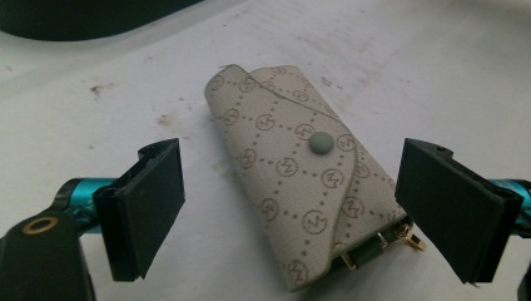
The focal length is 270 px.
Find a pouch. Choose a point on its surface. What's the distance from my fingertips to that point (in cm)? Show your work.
Where the fingertips would meet: pixel (288, 168), depth ≈ 11.4 cm
Pouch: pixel (301, 182), depth ≈ 10.6 cm
Forward = object depth - fingertip depth = 10.6 - 11.4 = -0.8 cm
Right of the fingertips ≈ 0.4 cm
Down from the fingertips ≈ 0.5 cm
Total distance = sqrt(forward^2 + right^2 + down^2) = sqrt((-0.8)^2 + 0.4^2 + 0.5^2) = 1.0 cm
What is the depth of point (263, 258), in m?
0.117
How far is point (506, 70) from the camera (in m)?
0.213
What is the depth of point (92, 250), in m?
0.102
